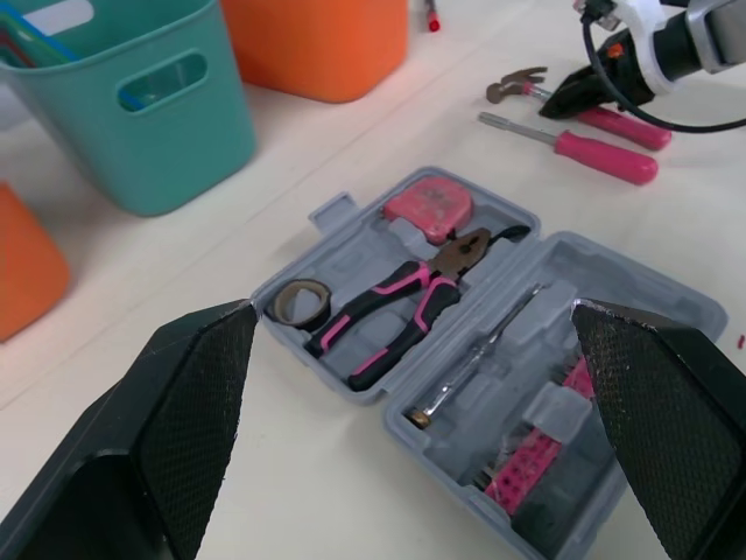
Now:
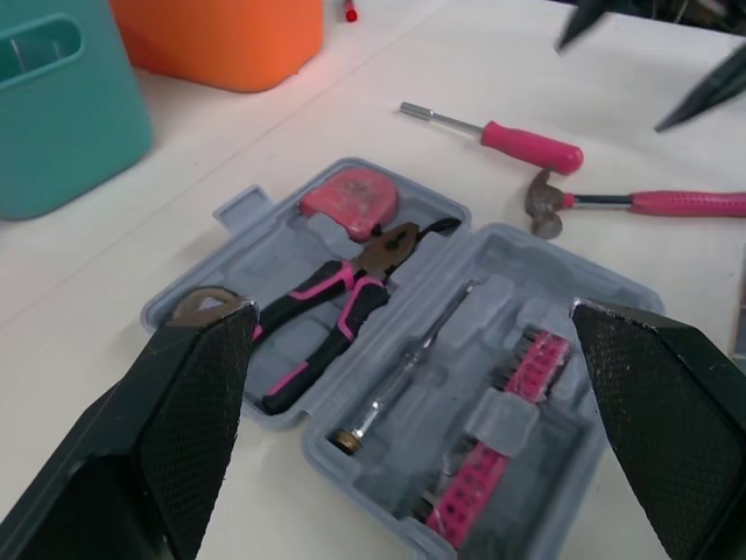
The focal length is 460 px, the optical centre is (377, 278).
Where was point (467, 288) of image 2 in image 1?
[533, 291]
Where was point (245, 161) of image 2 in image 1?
[334, 167]
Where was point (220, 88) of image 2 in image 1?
[313, 98]
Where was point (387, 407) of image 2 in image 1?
[455, 392]
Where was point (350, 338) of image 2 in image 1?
[424, 331]
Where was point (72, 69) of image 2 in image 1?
[198, 92]
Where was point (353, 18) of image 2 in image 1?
[436, 27]
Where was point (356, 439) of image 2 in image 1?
[426, 416]
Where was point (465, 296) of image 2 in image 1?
[531, 299]
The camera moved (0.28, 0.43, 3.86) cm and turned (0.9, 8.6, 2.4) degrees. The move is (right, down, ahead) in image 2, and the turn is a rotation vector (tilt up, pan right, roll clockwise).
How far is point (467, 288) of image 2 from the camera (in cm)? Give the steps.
In image 1: (533, 291)
Lens distortion: small
With the camera's turn undone = (533, 291) rotated by (-0.9, -8.6, -2.4) degrees = (460, 293)
Shift in x = 460 − 467 = -7 px, too small to triangulate
Depth ≈ 28.3 cm
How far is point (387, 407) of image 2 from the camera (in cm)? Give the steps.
In image 1: (455, 392)
Lens distortion: small
With the camera's turn undone = (455, 392) rotated by (-0.9, -8.6, -2.4) degrees = (390, 396)
Shift in y = 396 − 407 = -11 px
Pixels from centre = 396 − 278 = 118 px
Depth = (focal length × move down − pixels from centre × move ahead) / shift = (460 × 0.43 − 118 × 3.86) / (-11) = (197.8 − 455.48) / (-11) = -257.68 / (-11) = 23.4 cm
